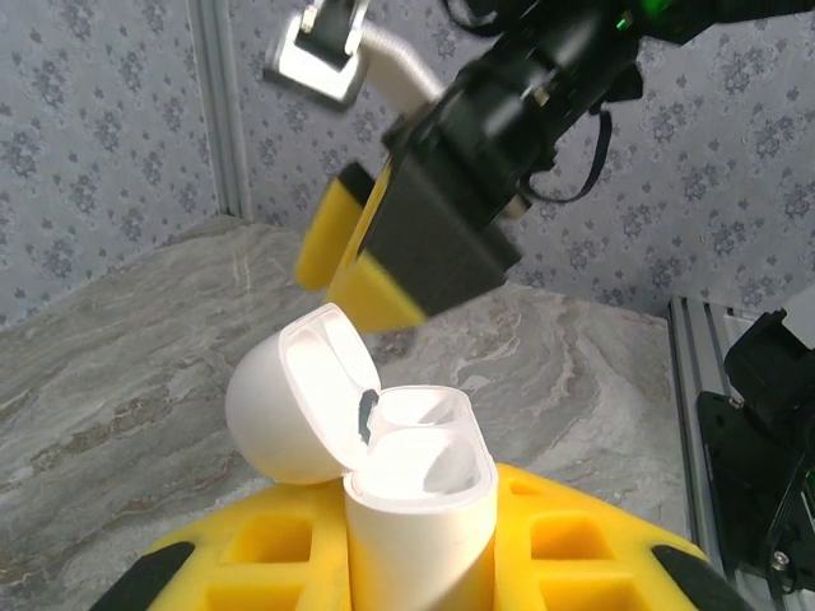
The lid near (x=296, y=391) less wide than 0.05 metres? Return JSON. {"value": true}
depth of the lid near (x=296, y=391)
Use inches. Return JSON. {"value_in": 2.5}
